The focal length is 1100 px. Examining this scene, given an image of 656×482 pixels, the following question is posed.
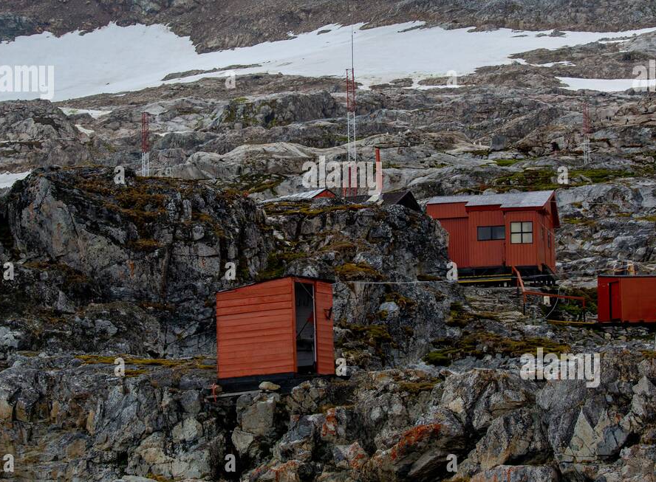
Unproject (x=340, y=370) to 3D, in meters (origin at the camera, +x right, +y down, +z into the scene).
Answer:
(0.42, 4.22, 35.97)

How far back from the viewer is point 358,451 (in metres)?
30.8

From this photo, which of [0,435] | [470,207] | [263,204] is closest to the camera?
[0,435]

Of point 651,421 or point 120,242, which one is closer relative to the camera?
point 651,421

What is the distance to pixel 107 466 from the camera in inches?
1286

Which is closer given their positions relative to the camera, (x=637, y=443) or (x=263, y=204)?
(x=637, y=443)

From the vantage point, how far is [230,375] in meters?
35.1

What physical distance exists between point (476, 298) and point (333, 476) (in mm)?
20028

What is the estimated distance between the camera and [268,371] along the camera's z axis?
34.8 metres

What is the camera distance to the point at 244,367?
115 feet

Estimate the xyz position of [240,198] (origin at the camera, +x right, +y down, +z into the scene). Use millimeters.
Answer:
(-4104, -2010, 51802)

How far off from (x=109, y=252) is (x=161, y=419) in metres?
13.4

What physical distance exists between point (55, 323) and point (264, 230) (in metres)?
12.4

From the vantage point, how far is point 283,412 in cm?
3387

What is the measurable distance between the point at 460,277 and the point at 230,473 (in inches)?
897

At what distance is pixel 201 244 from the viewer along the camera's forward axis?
47627mm

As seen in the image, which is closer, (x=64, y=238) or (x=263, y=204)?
(x=64, y=238)

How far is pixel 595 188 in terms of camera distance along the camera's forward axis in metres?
74.4

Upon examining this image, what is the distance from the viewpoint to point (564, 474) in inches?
1081

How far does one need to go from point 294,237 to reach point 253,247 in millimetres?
5085

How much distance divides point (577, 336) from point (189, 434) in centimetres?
1736

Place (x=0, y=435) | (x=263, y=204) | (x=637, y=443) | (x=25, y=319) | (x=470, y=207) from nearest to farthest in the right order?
(x=637, y=443), (x=0, y=435), (x=25, y=319), (x=470, y=207), (x=263, y=204)

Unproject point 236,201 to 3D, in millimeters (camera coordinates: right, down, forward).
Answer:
(-4239, -1806, 50934)
